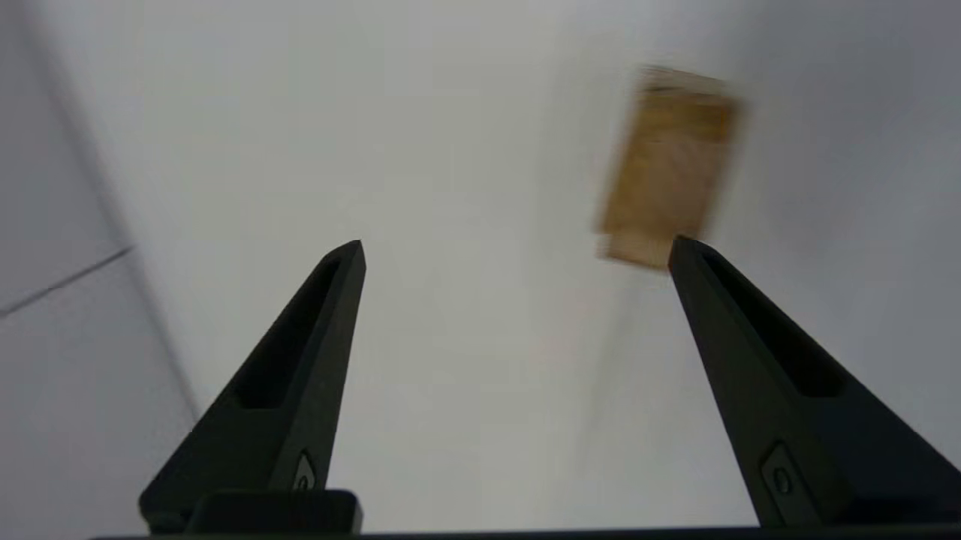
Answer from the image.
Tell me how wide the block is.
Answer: 3.4 centimetres
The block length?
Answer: 7.1 centimetres
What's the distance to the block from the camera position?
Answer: 15.6 centimetres
